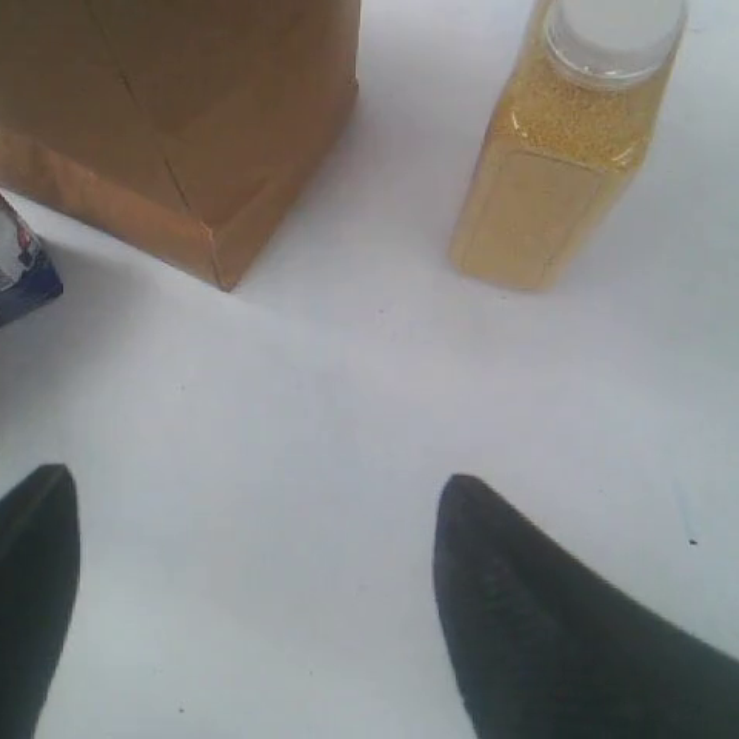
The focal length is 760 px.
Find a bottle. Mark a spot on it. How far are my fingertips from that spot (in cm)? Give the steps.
Where the fingertips would meet: pixel (255, 536), depth ≈ 12.0 cm
Bottle: pixel (567, 147), depth ≈ 26.3 cm
Ahead = object depth - fingertip depth = 26.3 - 12.0 = 14.3 cm
Right of the fingertips ≈ 10.7 cm
Down from the fingertips ≈ -9.7 cm
Total distance = sqrt(ahead^2 + right^2 + down^2) = sqrt(14.3^2 + 10.7^2 + (-9.7)^2) = 20.3 cm
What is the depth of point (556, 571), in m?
0.093
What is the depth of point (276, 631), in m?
0.346
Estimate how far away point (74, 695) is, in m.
0.347
